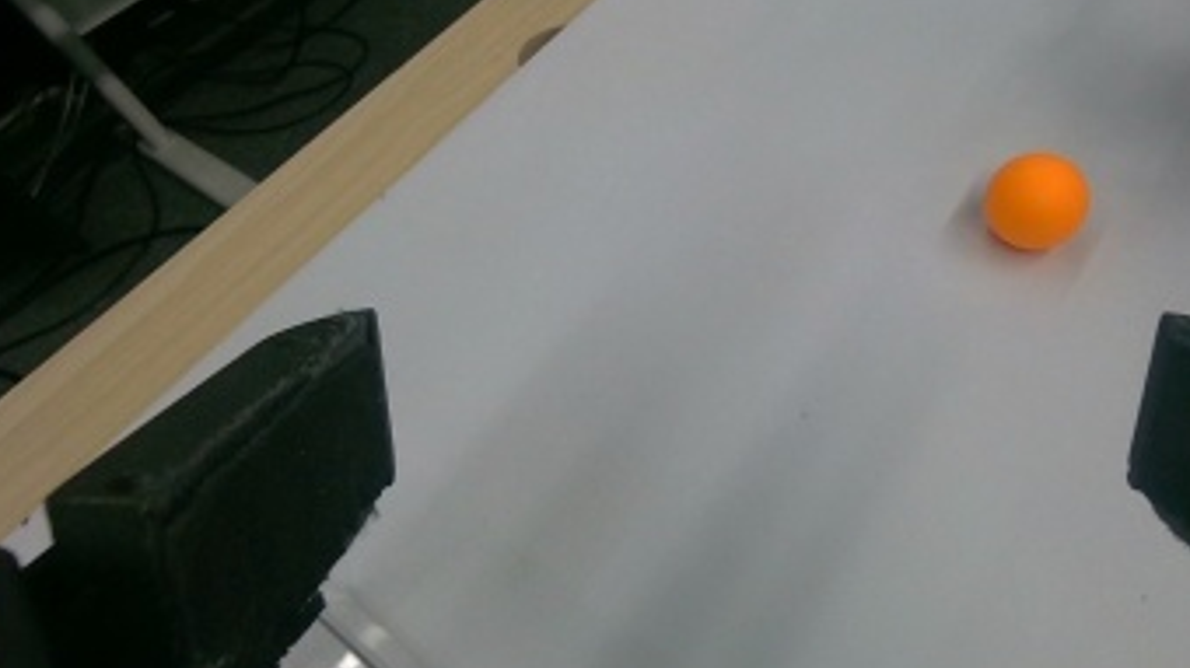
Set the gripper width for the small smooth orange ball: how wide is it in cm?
3.8 cm
